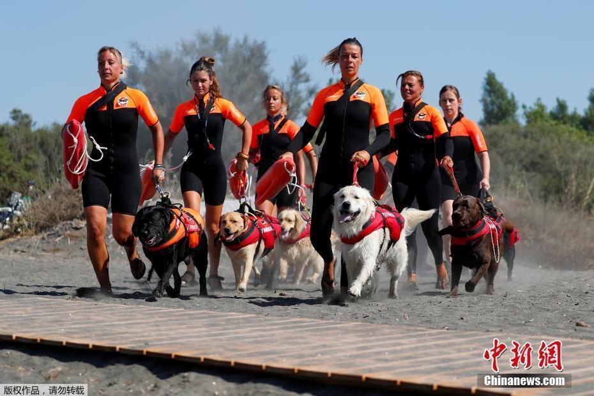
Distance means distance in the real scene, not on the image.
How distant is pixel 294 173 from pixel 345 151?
3.57 ft

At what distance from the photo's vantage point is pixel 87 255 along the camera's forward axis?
14273 mm

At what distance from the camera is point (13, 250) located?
1456cm

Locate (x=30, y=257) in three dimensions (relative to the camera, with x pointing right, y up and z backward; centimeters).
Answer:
(-444, -98, -1367)

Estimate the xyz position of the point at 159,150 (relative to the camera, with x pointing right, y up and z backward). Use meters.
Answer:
(-1.38, 0.48, -8.22)

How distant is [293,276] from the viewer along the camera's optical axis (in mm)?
11469

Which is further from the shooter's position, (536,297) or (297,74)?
(297,74)

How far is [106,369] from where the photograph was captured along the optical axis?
4.80m

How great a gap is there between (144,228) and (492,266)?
365 centimetres

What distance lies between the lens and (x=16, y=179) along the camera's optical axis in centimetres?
2373

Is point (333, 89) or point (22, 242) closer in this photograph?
point (333, 89)

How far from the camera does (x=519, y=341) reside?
16.8ft

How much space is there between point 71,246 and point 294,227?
606cm

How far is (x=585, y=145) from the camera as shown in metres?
32.6

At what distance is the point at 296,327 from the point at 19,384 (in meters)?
1.91

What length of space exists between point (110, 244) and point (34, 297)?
7.05 metres

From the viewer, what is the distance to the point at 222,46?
36.6 meters

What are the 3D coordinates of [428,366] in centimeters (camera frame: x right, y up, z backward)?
(69, -89, -434)

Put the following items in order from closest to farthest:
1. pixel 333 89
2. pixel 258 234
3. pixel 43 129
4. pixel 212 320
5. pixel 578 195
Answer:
pixel 212 320 < pixel 333 89 < pixel 258 234 < pixel 578 195 < pixel 43 129

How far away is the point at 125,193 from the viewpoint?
25.9ft

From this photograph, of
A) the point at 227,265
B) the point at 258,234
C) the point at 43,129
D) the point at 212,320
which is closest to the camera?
the point at 212,320

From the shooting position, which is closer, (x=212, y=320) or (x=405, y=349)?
(x=405, y=349)

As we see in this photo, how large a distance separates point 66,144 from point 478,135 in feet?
16.1
